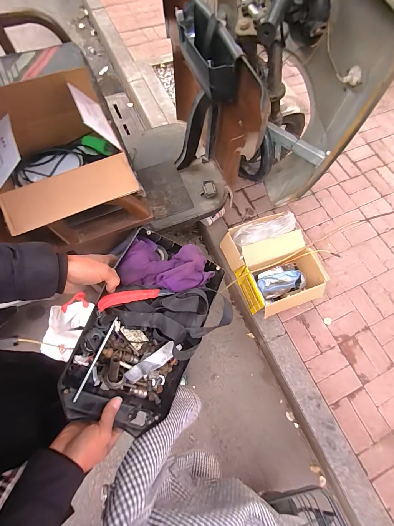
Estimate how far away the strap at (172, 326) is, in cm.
47.7
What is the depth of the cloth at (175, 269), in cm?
51.7
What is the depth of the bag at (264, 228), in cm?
121.5
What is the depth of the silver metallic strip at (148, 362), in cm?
51.3
